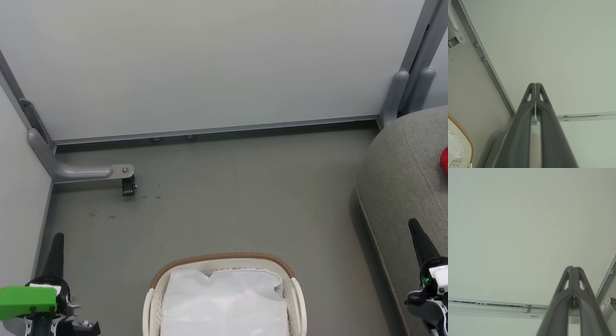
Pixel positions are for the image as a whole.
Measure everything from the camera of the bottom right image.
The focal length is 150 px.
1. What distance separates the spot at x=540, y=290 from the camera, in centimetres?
Approximately 87.4 cm.
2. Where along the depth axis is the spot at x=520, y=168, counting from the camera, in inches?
Its depth is about 22.5 in.
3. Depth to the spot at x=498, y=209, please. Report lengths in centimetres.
66.1 cm.
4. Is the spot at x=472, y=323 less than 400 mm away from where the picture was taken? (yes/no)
No
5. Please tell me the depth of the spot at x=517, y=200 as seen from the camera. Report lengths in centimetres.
Somewhere near 63.3 cm.
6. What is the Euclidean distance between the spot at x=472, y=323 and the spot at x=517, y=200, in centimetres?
It's about 61.3 cm.
